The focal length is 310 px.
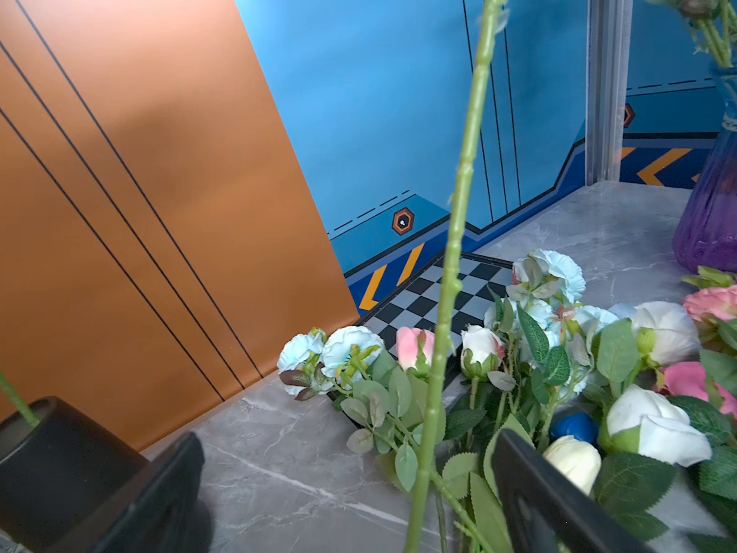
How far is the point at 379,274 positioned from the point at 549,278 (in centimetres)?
27.5

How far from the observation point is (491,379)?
0.337 metres

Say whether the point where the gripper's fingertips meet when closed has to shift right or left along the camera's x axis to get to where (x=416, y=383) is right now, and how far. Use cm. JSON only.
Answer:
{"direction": "right", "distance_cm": 5.4}

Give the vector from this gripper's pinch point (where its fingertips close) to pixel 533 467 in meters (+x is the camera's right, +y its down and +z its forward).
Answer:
(0.048, -0.003, -0.013)

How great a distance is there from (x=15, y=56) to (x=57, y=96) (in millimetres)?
41

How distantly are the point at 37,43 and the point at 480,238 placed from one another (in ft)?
2.247

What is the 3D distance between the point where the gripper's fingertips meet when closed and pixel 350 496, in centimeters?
28.5

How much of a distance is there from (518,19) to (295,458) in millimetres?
703

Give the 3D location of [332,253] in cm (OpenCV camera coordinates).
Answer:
(-6.3, -3.7, 51.8)

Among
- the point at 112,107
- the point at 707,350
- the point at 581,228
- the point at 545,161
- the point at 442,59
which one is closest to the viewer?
the point at 707,350

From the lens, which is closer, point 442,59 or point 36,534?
point 36,534

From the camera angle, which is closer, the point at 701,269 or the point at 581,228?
the point at 701,269

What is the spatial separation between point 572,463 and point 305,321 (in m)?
0.402

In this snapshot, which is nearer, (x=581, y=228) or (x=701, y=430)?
(x=701, y=430)

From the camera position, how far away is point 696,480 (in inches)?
10.17

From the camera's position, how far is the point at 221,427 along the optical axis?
17.90 inches

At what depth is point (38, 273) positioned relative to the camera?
0.358 meters

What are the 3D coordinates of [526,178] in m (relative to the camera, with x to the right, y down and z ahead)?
(0.315, -0.185, 0.640)

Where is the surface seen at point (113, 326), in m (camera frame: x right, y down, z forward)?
(-0.360, 0.066, 0.414)

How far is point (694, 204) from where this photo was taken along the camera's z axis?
1.279 feet

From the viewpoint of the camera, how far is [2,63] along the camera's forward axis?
288mm

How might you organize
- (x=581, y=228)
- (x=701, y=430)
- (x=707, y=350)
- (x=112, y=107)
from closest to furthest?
1. (x=701, y=430)
2. (x=707, y=350)
3. (x=112, y=107)
4. (x=581, y=228)

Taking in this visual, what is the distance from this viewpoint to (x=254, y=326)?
1.649 feet

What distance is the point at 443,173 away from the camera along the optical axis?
557 millimetres

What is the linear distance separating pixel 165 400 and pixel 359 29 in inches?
23.58

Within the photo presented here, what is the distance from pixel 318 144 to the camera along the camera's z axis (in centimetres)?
44.9

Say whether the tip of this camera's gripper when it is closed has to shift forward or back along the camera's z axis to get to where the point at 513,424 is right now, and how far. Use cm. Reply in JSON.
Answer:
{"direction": "forward", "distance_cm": 18.2}
